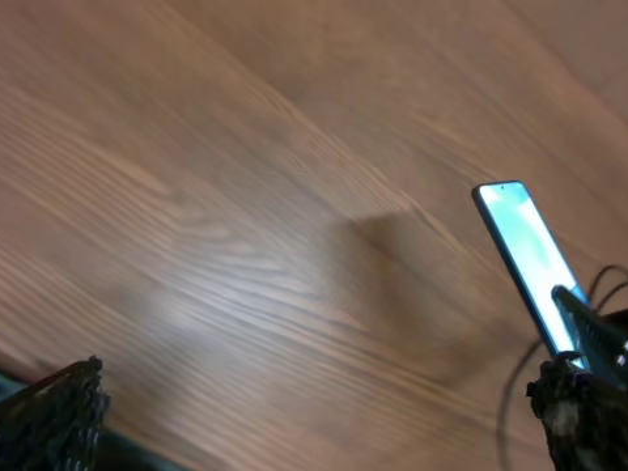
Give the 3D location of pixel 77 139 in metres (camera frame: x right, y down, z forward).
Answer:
(-0.221, -0.090, 0.393)

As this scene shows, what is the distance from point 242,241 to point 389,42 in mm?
326

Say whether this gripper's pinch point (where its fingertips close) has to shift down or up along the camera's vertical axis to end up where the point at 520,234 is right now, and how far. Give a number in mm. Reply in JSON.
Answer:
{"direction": "up", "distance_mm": 34}

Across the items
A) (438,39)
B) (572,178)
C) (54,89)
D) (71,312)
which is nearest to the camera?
(71,312)

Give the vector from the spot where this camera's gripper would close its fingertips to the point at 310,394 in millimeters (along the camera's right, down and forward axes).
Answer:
(-1, 128, 336)

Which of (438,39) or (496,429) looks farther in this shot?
(438,39)

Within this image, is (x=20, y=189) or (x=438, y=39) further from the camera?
(x=438, y=39)

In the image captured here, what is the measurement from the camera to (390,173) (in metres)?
0.51

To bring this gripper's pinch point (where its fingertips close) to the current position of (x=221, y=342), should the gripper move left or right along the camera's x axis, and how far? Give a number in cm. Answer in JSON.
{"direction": "left", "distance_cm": 8.7}

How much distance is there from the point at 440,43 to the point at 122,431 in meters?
0.58

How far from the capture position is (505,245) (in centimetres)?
33.7

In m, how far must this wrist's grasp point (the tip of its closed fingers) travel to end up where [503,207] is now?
0.31

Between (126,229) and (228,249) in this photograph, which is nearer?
(126,229)

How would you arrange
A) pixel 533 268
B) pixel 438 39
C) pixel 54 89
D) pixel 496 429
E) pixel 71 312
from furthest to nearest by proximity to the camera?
pixel 438 39 > pixel 496 429 > pixel 54 89 > pixel 71 312 > pixel 533 268

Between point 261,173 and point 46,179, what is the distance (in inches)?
7.88

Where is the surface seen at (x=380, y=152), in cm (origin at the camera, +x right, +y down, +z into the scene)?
(7.9, -10.0, 51.2)

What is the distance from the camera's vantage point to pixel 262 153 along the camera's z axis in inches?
18.00

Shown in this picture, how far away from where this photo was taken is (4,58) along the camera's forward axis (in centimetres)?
38.2

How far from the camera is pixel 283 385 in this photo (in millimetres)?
423

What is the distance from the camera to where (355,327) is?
1.514 feet

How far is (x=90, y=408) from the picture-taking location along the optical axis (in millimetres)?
89

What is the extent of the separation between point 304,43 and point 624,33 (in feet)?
1.52

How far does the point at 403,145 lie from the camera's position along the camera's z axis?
0.53m

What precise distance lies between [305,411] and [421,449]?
14.6 cm

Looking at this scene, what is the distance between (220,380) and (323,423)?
0.12 meters

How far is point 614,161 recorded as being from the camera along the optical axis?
26.29 inches

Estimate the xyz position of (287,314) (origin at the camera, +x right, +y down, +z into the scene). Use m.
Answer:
(-0.028, 0.081, 0.436)
